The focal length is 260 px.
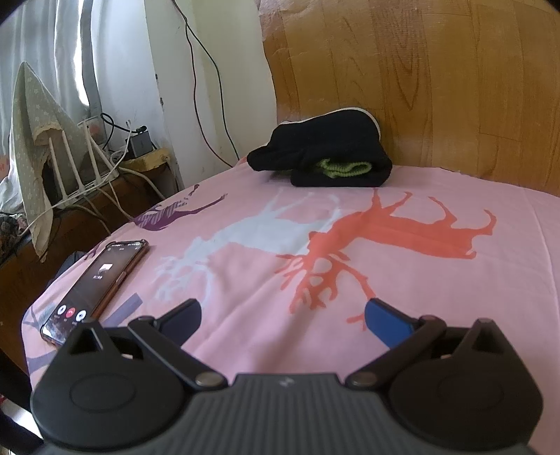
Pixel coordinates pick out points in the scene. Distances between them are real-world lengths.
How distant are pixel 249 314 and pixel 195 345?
4.5cm

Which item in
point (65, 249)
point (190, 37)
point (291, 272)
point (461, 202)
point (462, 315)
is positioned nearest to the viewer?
point (462, 315)

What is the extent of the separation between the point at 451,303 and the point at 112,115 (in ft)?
3.071

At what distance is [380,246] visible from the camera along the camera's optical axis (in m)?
0.215

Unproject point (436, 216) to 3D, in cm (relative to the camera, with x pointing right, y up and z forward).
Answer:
(16.0, 2.3, 24.2)

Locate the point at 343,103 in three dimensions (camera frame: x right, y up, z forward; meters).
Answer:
(0.108, 0.251, 0.431)

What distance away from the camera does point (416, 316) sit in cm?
14.7

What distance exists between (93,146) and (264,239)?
51.4 cm

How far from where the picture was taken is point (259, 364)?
0.140m

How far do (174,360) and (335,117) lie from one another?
0.410 m

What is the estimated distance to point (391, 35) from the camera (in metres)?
0.306

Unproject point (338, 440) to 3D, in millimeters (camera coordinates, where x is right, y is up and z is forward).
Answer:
(10, -38, 37)

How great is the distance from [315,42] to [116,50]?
1.811 ft

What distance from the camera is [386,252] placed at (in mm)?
206

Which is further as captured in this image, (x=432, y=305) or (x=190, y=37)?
(x=190, y=37)

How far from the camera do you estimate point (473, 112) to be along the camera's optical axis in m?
0.301

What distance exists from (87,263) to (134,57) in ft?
1.708

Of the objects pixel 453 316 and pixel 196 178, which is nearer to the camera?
pixel 453 316

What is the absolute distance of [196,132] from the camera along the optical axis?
0.579 m

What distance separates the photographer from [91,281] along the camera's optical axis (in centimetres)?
22.8

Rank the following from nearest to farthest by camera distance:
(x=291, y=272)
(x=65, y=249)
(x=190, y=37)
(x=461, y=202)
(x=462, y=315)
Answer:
(x=462, y=315) → (x=291, y=272) → (x=461, y=202) → (x=65, y=249) → (x=190, y=37)

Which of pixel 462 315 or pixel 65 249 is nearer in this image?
pixel 462 315

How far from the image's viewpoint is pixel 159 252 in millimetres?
268
